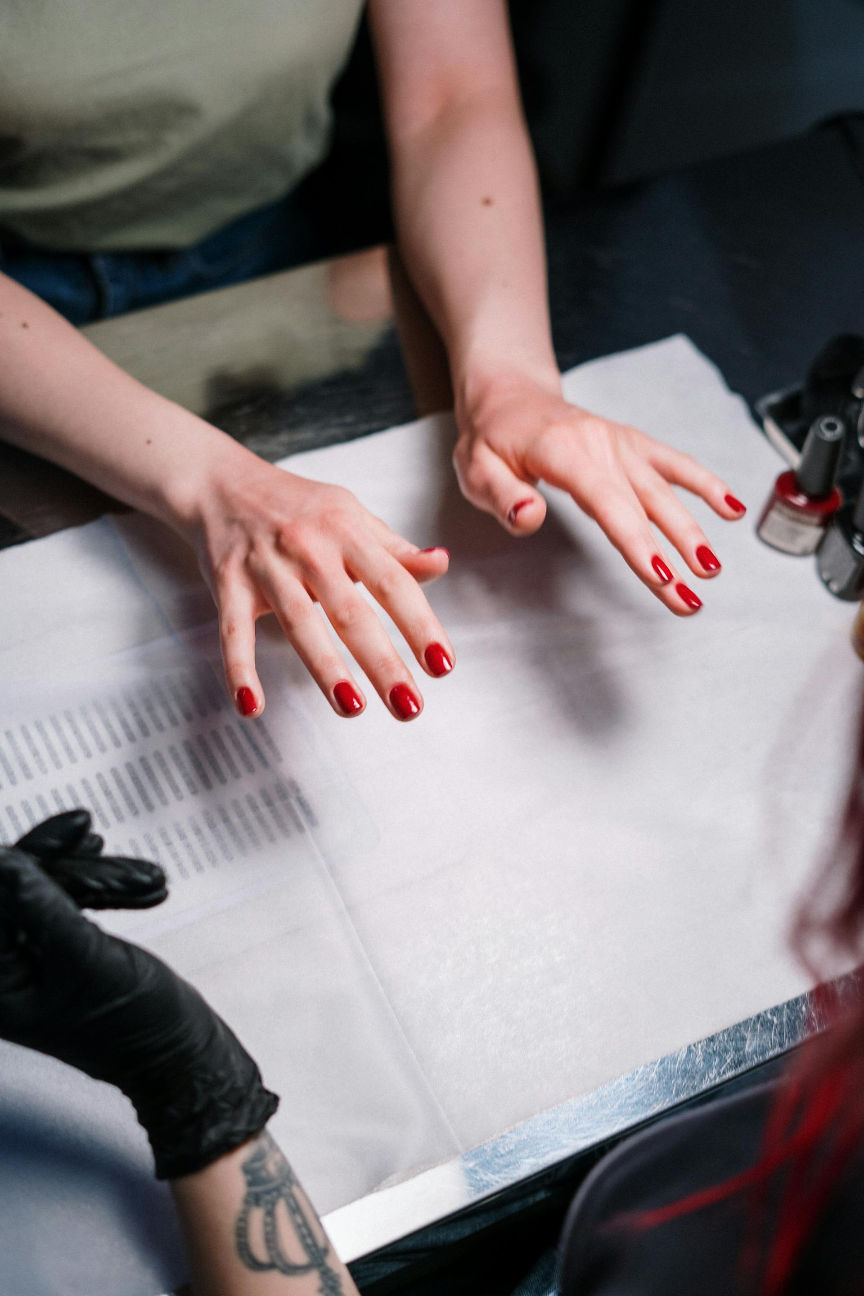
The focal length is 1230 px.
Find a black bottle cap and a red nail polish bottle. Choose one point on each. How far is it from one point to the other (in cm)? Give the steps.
Black bottle cap: at (820, 456), depth ≈ 54.7 cm
Red nail polish bottle: at (806, 492), depth ≈ 56.2 cm
Gap across the image ≈ 1.4 cm
Depth gap = 56.2 − 54.7 = 1.5 cm
Total distance = √(gap across the image² + depth gap²) = √(1.4² + 1.5²) = 2.1 cm
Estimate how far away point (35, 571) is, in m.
0.549
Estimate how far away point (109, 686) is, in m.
0.518
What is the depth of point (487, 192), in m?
0.651
